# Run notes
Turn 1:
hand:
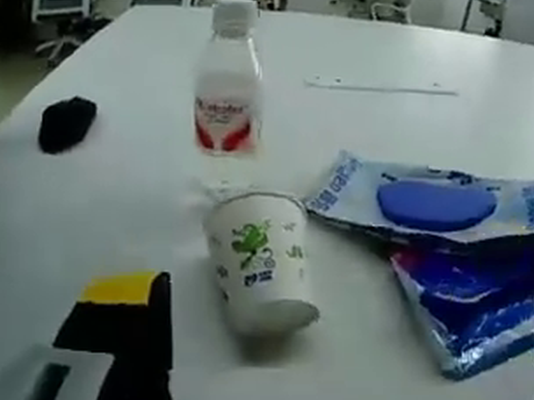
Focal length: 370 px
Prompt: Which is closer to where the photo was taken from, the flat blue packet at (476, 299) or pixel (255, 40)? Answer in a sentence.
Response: It's the flat blue packet at (476, 299).

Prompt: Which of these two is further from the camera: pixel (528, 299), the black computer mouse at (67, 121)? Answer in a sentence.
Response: That would be the black computer mouse at (67, 121).

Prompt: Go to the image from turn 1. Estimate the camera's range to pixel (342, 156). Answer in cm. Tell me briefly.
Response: 36.6cm from the camera.

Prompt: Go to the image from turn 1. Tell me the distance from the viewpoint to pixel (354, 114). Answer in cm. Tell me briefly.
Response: 49.0cm, roughly.

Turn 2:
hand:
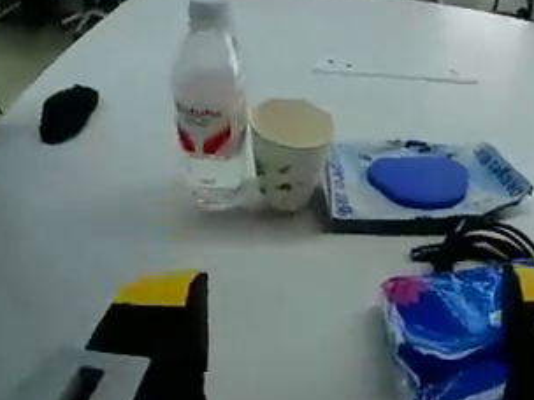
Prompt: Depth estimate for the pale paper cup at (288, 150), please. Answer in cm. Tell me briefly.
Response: Depth: 26.6cm.

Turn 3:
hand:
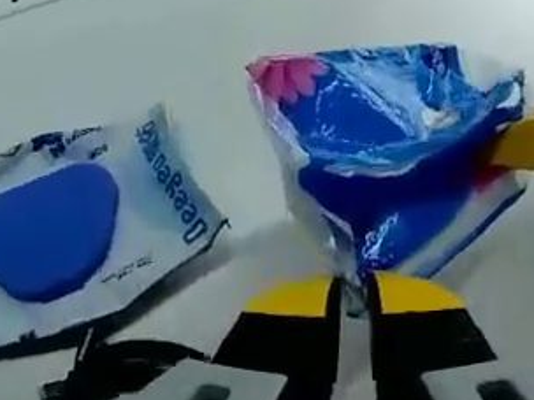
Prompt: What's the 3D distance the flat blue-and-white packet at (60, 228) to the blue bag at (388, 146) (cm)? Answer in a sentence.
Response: My estimate is 18.2cm.

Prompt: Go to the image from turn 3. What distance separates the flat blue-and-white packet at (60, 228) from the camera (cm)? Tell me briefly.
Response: Depth: 19.1cm.

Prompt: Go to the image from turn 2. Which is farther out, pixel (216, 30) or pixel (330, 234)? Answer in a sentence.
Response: Pixel (330, 234) is the more distant one.

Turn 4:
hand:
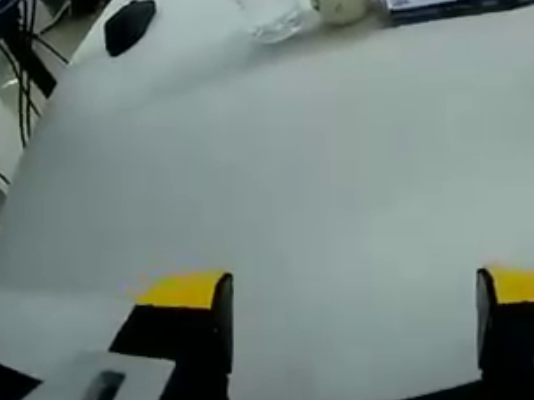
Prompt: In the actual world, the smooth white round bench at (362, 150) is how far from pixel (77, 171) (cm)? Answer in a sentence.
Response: My estimate is 25.1cm.

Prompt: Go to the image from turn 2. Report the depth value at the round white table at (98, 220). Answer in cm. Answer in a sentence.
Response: It's roughly 30.7cm from the lens.

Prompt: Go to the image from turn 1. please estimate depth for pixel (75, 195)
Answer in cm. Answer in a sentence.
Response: The camera is 32.3cm from pixel (75, 195).

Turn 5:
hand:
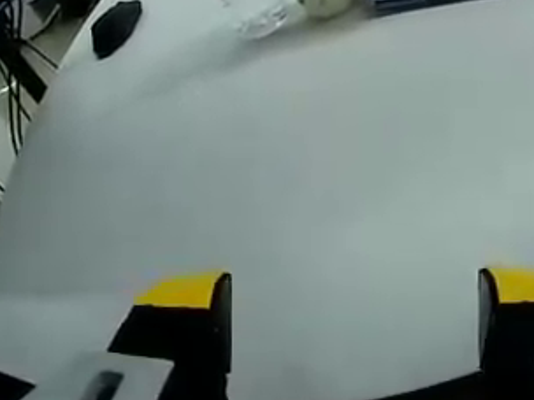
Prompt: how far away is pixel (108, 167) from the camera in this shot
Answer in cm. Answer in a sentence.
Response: It's about 28.8cm away.

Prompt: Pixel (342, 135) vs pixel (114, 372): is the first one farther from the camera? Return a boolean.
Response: true

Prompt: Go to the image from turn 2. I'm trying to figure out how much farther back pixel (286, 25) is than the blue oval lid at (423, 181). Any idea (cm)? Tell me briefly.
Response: Estimated 35.1cm.

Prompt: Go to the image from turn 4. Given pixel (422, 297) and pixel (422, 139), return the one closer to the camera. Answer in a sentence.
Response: I'd say pixel (422, 297).

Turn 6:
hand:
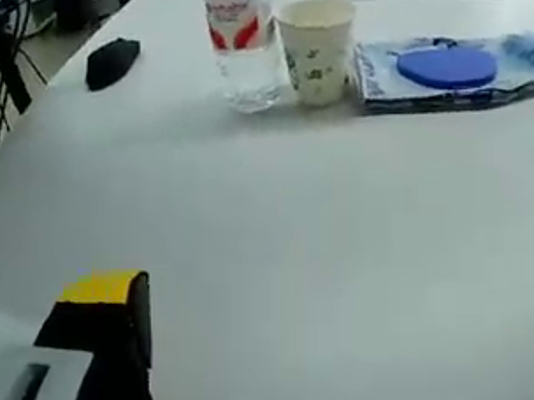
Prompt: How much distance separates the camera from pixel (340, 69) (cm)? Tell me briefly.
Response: Close to 29.1cm.

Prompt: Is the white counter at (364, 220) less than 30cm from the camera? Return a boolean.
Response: true

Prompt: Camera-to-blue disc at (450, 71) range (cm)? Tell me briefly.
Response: 30.4cm.

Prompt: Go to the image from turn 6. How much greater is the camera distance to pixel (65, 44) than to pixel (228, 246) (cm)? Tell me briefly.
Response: Looks like 242.2cm.

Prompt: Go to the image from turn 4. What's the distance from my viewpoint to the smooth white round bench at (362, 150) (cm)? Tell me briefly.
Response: About 21.2cm from the camera.

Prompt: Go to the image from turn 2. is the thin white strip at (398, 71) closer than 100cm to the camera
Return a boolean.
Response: true

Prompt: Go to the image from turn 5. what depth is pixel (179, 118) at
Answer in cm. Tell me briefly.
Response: Approximately 28.2cm.

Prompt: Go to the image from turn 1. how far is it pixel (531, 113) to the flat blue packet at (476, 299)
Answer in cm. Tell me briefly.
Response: Looks like 52.6cm.

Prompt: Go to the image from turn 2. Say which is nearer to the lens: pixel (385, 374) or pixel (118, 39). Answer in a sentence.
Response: Pixel (385, 374) is nearer the lens.

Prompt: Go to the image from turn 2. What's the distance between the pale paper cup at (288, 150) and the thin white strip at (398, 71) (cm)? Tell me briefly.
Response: Just about 38.2cm.

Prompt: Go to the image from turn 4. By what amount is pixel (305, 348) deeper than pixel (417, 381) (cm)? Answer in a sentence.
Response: Pixel (305, 348) is 2.8cm farther back.

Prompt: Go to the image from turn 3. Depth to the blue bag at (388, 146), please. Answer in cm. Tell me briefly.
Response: Roughly 14.5cm from the viewpoint.

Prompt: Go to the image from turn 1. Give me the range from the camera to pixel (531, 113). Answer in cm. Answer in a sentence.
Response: Pixel (531, 113) sits about 54.3cm away.

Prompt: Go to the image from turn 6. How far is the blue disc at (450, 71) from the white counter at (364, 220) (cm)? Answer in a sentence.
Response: It's about 18.9cm.

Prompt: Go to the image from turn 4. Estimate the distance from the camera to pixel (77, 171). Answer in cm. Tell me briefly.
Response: About 30.9cm.

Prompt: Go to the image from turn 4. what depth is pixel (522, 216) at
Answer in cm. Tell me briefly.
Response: Depth: 15.3cm.

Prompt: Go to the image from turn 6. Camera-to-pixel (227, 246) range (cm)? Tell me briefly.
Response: 23.5cm or so.

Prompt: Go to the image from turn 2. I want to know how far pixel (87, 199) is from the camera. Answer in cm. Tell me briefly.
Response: 32.4cm.

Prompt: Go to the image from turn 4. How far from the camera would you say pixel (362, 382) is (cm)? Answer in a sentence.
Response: It's 15.0cm away.

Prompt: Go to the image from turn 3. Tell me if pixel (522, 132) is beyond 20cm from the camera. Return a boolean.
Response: false

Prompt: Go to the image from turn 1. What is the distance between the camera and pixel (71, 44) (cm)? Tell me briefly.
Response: 263.1cm, roughly.

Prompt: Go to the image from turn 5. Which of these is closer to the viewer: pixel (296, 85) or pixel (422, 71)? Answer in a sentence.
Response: Pixel (422, 71) is closest.

